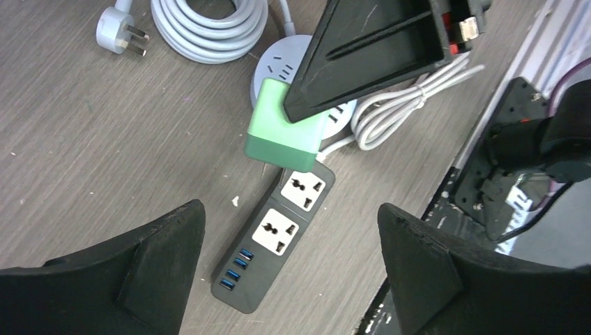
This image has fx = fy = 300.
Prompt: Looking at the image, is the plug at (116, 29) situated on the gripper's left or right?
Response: left

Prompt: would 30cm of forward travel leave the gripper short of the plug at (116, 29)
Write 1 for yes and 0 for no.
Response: 0

